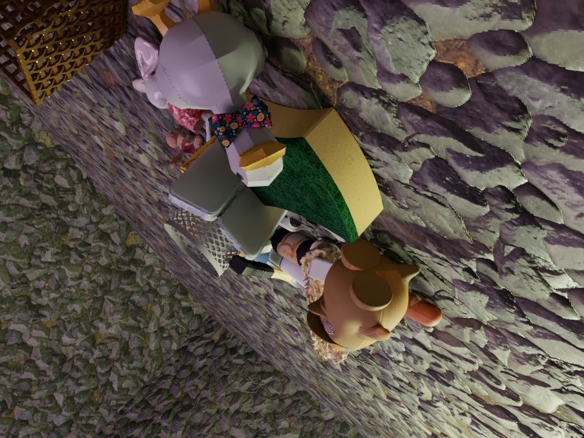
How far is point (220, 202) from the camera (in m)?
0.98
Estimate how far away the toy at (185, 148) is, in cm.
126.2
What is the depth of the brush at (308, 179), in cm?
89.1
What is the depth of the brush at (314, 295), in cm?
118.2
